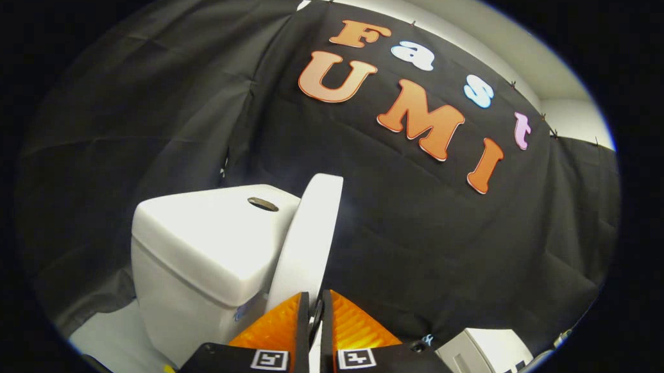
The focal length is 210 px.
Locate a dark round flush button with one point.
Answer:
[262, 204]

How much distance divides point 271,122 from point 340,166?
1.614ft

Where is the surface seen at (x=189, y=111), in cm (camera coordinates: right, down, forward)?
(-62.9, -41.4, 71.2)

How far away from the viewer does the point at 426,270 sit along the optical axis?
1.011 meters

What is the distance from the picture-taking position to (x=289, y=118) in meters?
1.065

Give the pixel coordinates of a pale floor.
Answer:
(113, 343)

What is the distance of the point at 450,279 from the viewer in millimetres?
990

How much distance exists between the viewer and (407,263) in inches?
40.40

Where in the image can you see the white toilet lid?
(311, 241)

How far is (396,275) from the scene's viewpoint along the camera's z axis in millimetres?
1038

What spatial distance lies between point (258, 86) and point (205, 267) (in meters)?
1.219

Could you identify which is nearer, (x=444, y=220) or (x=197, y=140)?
(x=197, y=140)

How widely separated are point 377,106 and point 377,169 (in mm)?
386

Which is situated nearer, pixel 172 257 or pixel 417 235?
pixel 172 257

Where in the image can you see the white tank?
(201,247)

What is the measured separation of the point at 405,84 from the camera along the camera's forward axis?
37.38 inches

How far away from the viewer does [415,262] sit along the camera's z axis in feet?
3.340

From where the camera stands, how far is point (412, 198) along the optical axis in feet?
3.282

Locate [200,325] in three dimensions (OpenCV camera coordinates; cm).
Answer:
(-12.6, 15.2, 12.2)

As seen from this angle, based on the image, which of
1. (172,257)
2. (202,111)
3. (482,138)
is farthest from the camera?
(482,138)

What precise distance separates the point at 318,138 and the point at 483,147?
0.942m
